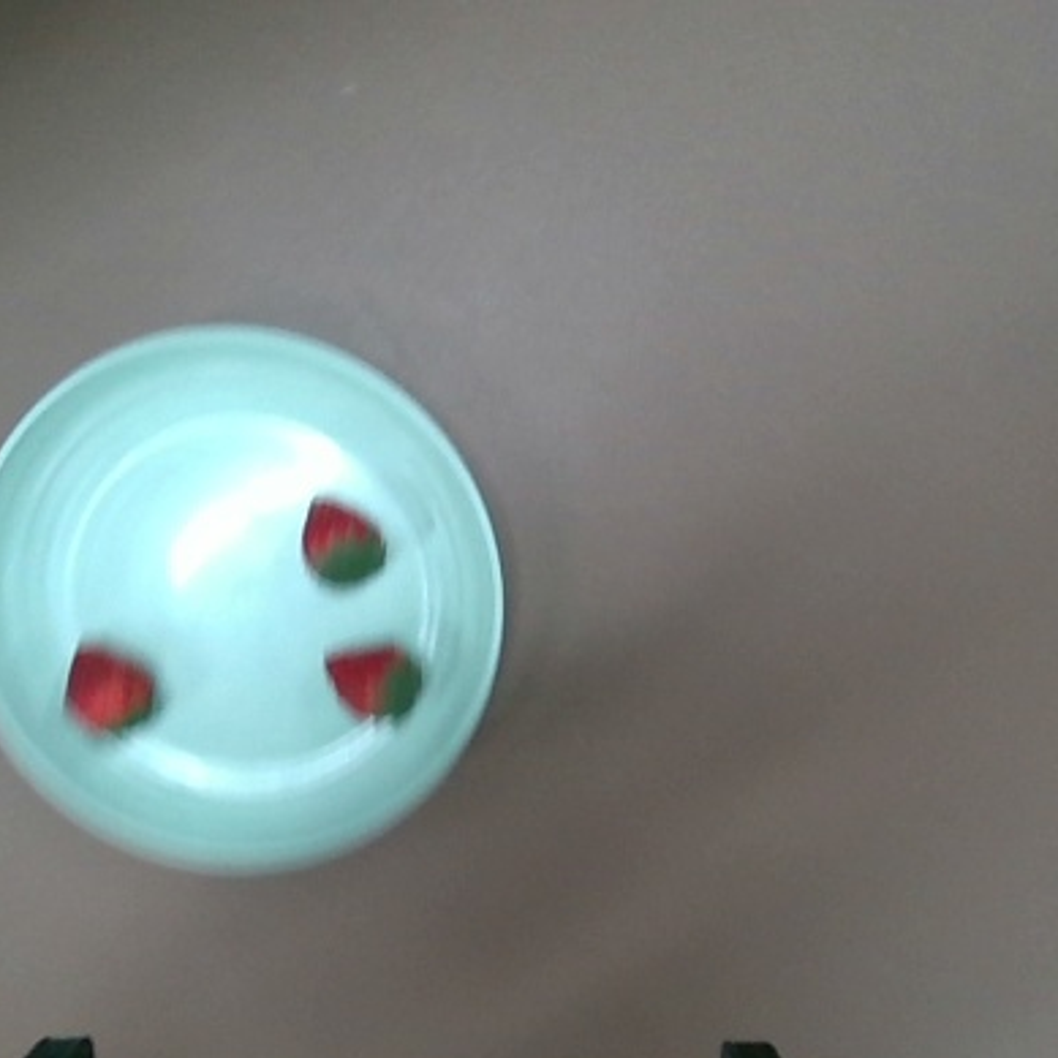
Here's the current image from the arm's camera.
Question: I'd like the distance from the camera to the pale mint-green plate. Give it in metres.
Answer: ~0.398 m.

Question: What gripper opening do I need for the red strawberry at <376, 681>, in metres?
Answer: ~0.032 m.

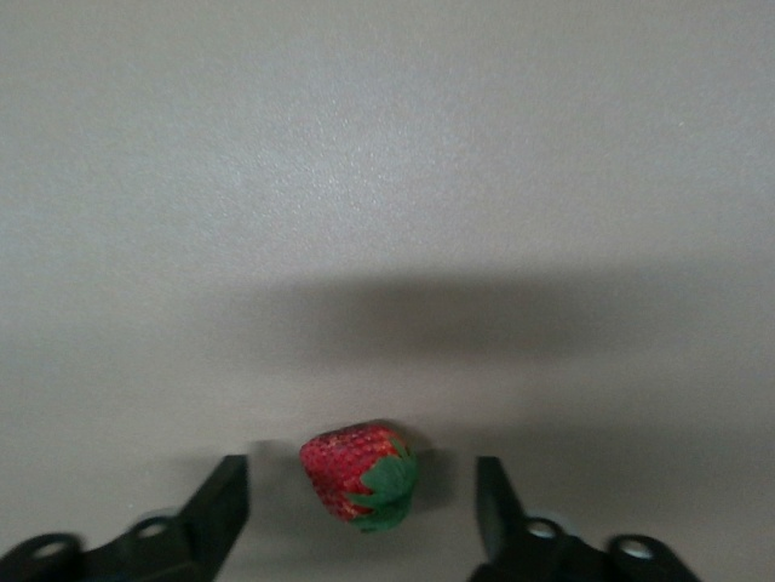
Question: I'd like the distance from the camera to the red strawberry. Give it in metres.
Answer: ~0.142 m.

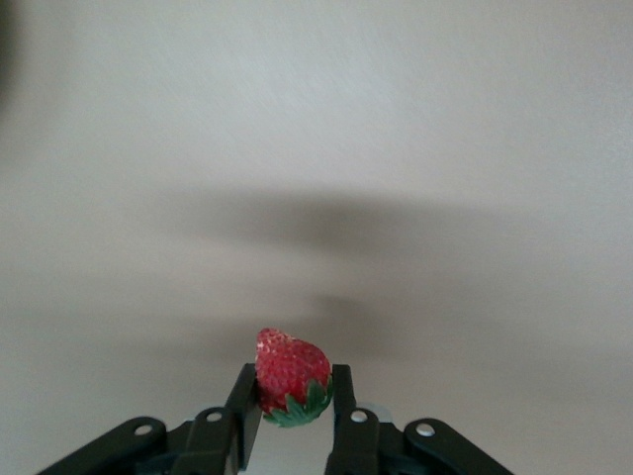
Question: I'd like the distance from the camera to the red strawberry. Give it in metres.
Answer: ~0.139 m.

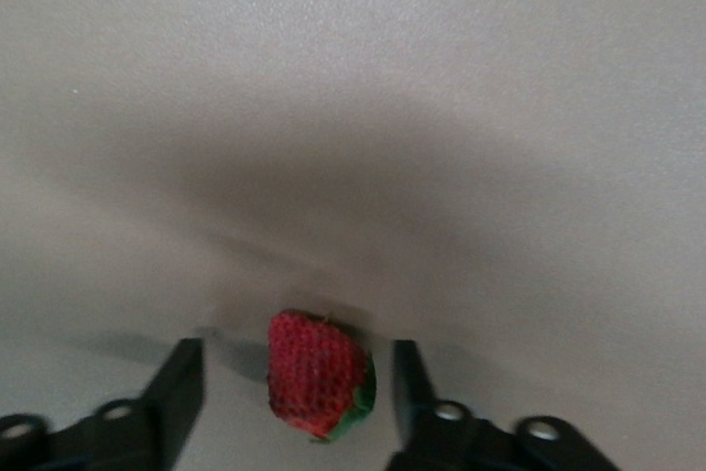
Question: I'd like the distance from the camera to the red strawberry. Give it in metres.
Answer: ~0.137 m.

